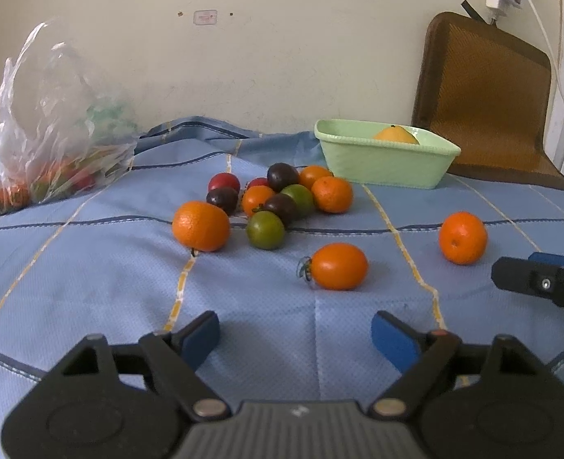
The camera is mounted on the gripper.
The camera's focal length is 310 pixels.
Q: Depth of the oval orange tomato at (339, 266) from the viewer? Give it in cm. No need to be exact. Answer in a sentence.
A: Along the camera's viewing axis, the oval orange tomato at (339, 266) is 17 centimetres out.
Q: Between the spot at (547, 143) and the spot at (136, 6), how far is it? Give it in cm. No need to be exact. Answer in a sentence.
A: The distance from the spot at (136, 6) to the spot at (547, 143) is 87 centimetres.
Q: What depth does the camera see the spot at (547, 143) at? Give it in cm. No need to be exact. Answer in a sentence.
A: Along the camera's viewing axis, the spot at (547, 143) is 49 centimetres out.
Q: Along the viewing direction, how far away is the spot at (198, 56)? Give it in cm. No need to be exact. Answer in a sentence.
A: The estimated depth of the spot at (198, 56) from the camera is 40 centimetres.
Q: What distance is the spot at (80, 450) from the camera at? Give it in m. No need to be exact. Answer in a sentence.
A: Measured from the camera, the spot at (80, 450) is 0.04 metres away.
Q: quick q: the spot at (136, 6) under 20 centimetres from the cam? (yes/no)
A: no
